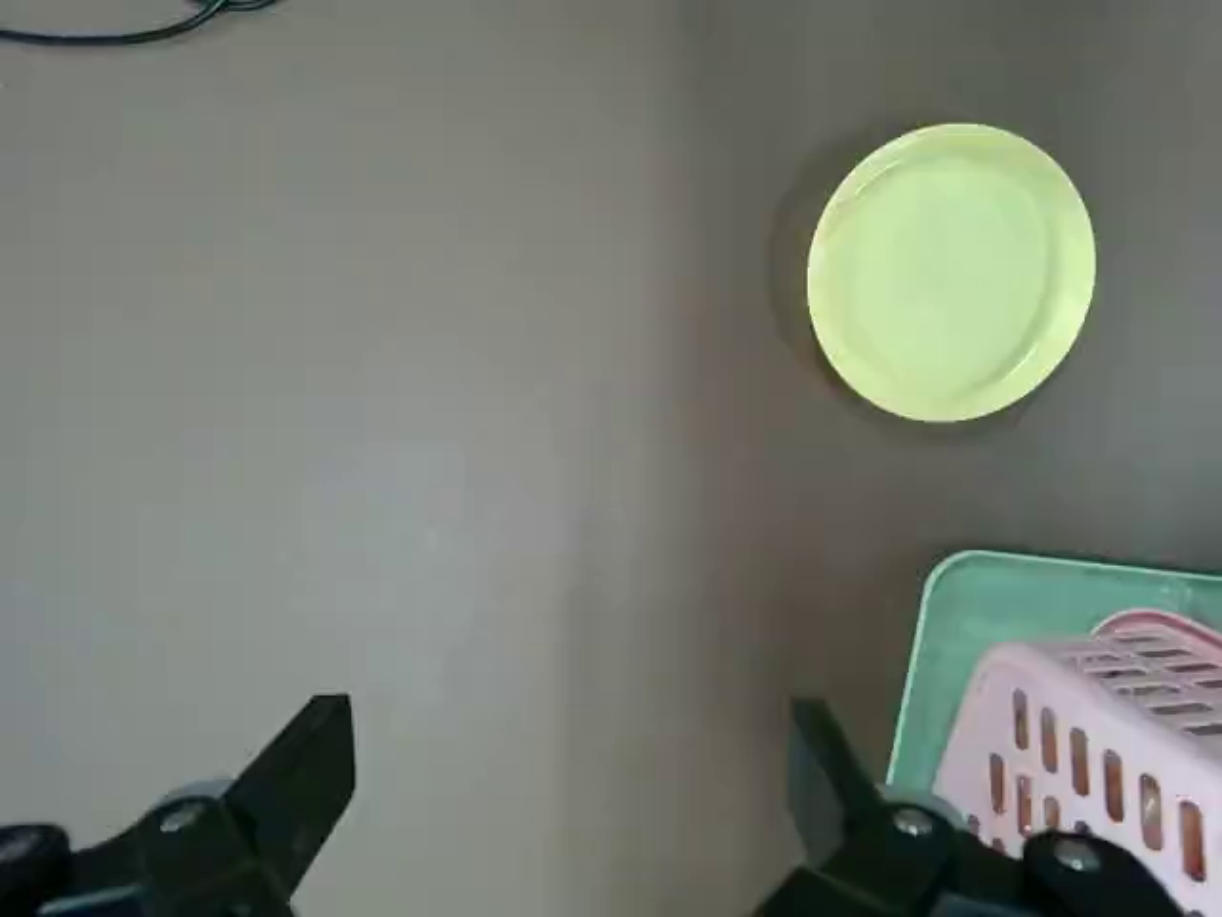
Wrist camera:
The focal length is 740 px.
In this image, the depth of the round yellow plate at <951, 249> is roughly 48.4 cm.
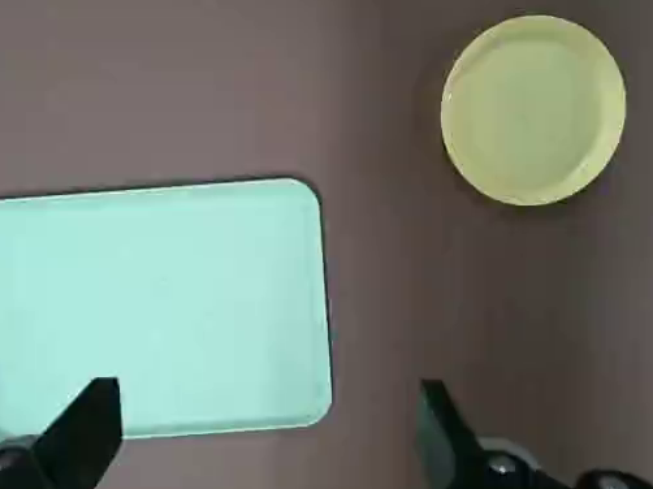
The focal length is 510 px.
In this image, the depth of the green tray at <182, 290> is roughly 53.2 cm.
